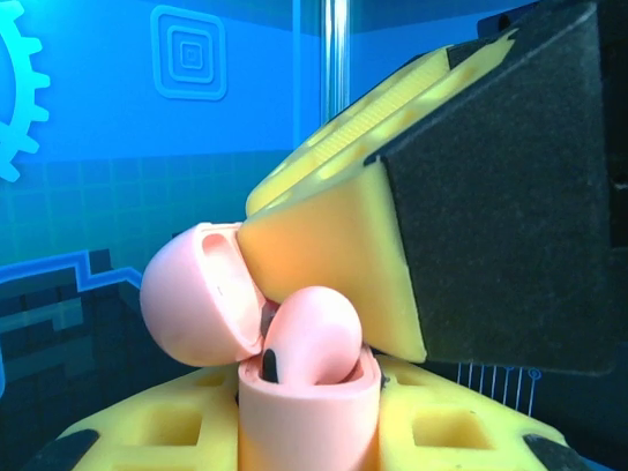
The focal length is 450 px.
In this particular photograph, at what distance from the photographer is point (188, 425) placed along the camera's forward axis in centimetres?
7.6

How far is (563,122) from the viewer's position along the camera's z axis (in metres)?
0.061

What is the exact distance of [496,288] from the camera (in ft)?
0.229

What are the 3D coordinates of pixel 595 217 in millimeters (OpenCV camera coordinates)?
(41, -3, 66)

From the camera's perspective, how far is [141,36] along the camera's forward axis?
53.8 centimetres

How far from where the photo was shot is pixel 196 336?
76 mm

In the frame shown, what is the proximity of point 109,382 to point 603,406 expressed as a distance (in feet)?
2.137

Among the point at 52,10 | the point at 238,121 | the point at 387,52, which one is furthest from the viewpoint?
the point at 387,52

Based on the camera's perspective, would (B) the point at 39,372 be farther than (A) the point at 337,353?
Yes

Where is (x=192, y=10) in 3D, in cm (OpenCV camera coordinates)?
(-16.2, -29.9, 58.1)

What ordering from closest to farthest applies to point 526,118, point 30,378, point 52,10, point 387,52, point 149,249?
point 526,118 → point 52,10 → point 30,378 → point 149,249 → point 387,52

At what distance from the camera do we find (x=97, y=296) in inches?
21.61

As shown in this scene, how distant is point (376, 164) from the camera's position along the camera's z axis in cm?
6.3

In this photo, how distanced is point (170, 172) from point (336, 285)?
0.564 meters

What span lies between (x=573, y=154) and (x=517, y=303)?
24mm

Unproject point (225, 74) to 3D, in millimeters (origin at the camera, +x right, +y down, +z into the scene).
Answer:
(-128, -233, 637)

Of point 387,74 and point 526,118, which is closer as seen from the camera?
point 526,118

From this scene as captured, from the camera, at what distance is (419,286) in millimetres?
70

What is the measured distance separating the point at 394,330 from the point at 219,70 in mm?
627

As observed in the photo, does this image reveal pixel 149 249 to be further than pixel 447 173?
Yes

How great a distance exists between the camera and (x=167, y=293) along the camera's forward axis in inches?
2.95

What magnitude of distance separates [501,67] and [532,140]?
0.011 m

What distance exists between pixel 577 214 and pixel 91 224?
556 millimetres
